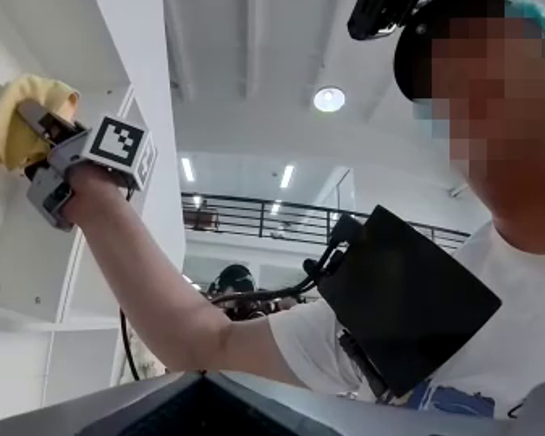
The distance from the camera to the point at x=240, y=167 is 5.7m.
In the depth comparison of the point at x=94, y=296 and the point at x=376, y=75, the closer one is the point at x=94, y=296.
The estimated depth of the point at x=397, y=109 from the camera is 4.8m.
